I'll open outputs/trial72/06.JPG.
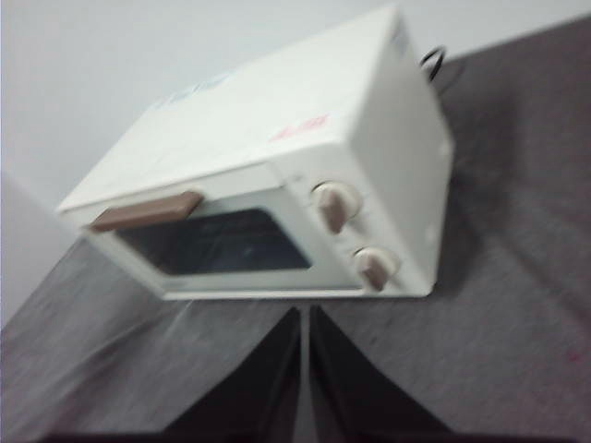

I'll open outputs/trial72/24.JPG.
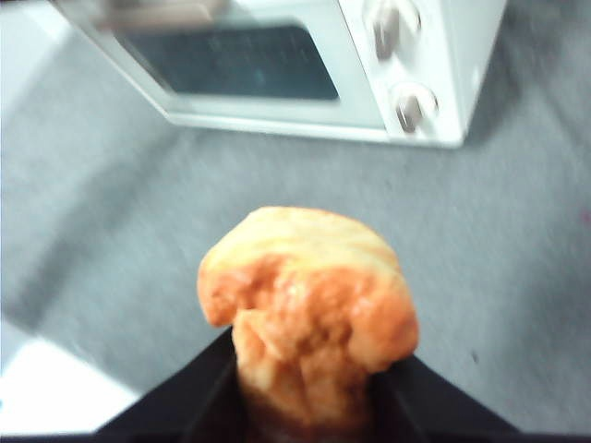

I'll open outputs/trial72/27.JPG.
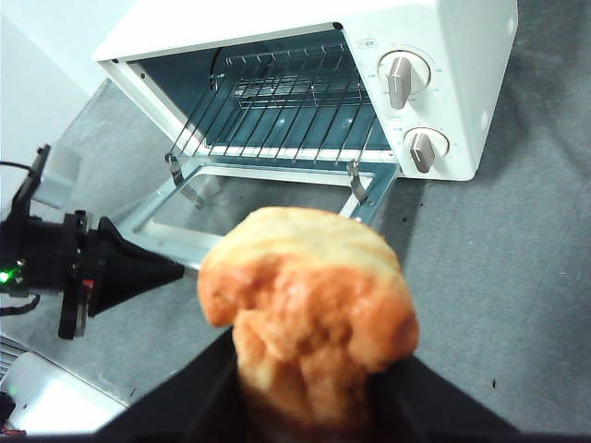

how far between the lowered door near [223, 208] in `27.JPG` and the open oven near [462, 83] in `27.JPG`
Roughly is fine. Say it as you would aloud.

thirteen inches

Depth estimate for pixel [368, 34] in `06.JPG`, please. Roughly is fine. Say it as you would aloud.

fourteen inches

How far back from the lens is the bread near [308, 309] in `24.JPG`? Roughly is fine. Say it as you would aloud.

three inches

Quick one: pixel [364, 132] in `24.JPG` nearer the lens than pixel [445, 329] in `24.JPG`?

nope

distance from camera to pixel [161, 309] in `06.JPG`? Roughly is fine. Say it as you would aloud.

twenty-three inches

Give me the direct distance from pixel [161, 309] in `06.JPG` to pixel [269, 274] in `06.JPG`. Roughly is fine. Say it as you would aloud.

nine inches

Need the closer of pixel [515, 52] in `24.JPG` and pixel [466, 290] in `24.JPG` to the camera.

pixel [466, 290] in `24.JPG`

